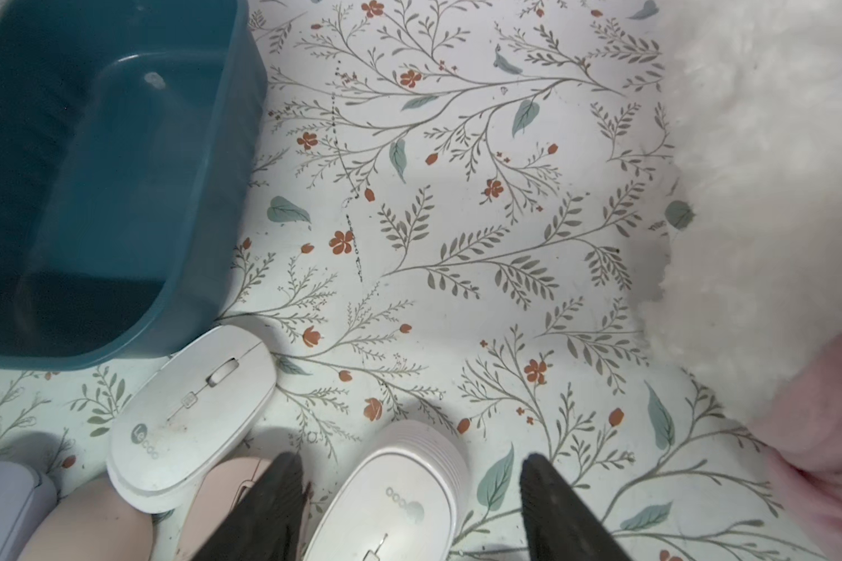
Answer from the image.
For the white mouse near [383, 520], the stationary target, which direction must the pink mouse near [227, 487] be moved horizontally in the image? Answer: right
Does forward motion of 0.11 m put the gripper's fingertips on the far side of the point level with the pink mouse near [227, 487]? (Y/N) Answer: Y
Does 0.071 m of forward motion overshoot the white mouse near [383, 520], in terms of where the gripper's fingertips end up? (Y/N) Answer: Y
